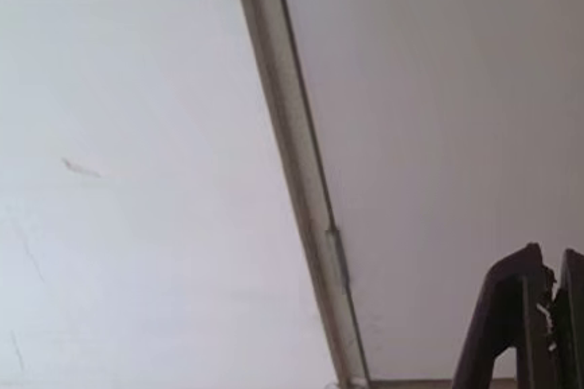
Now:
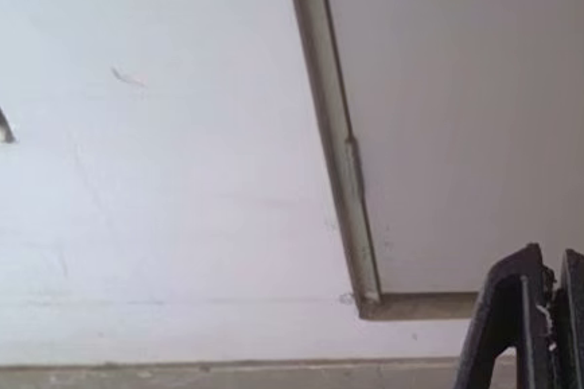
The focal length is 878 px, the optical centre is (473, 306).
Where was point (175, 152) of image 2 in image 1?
[137, 243]
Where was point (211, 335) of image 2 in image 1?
out of view
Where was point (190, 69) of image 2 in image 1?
[150, 158]
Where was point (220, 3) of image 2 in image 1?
[180, 88]
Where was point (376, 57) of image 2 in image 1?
[359, 141]
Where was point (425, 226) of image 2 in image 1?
[418, 314]
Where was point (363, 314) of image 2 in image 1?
out of view
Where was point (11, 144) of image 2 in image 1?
out of view
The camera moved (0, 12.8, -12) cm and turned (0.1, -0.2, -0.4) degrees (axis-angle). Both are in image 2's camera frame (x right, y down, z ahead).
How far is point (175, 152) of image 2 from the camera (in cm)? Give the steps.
Same point in image 1: (137, 243)
Lens distortion: small
Corrected for the turn = (137, 243) rotated by (-0.1, 0.2, 0.4) degrees = (141, 242)
Parallax in y = 242 − 152 = 90 px
Pixels from centre = 242 − 306 = -64 px
Depth = (focal length × move down − pixels from centre × move ahead) ÷ parallax = (878 × 12.8 − (-64) × (-12)) ÷ 90 = (11238.4 − 768) ÷ 90 = 10470.4 ÷ 90 = 116.3 cm
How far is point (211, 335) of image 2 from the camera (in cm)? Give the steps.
Same point in image 1: out of view, so can't triangulate
Depth ≈ 140.3 cm
